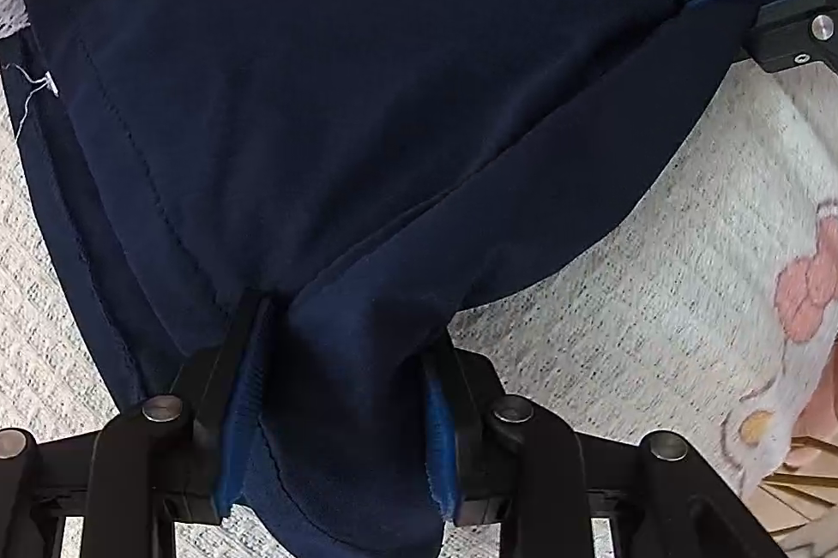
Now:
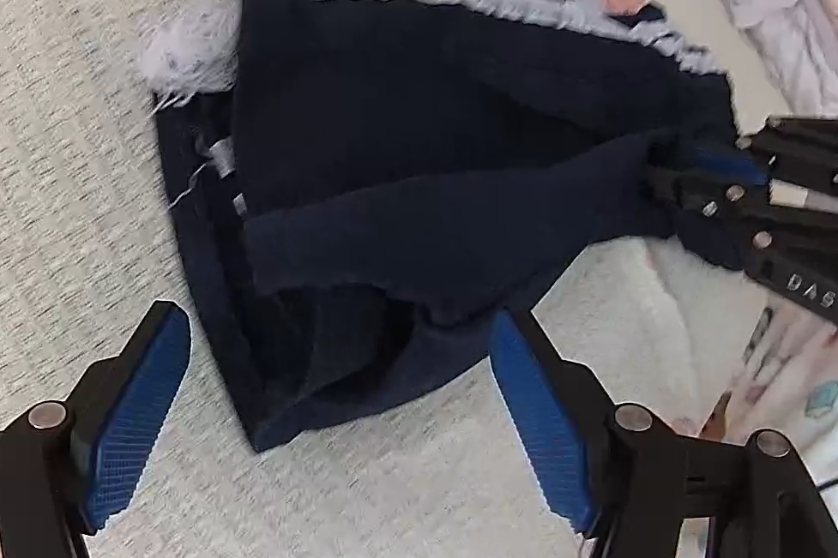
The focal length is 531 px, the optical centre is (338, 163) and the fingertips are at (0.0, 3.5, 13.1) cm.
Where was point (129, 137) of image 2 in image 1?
out of view
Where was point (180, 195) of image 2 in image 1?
[20, 123]
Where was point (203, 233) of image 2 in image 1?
[42, 151]
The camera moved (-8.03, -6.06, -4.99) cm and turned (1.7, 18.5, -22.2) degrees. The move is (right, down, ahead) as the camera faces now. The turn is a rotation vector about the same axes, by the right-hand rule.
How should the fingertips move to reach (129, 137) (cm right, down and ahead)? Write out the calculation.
Match in image 1: out of view, so can't triangulate
Depth ≈ 16.4 cm
Right of the camera ≈ -6.8 cm
Down from the camera ≈ -0.9 cm
Offset = (right, down, depth) - fingertips = (-6.8, -0.9, 16.4) - (0.0, 3.5, 13.1) = (-6.8, -4.4, 3.3) cm
Between the fingers? no
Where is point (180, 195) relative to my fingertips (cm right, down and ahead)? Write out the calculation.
Match in image 1: (20, 123)
Lens distortion: too large to triangulate
Depth ≈ 16.2 cm
Right of the camera ≈ -5.0 cm
Down from the camera ≈ 1.0 cm
Offset = (right, down, depth) - fingertips = (-5.0, 1.0, 16.2) - (0.0, 3.5, 13.1) = (-5.0, -2.5, 3.1) cm
Between the fingers? no
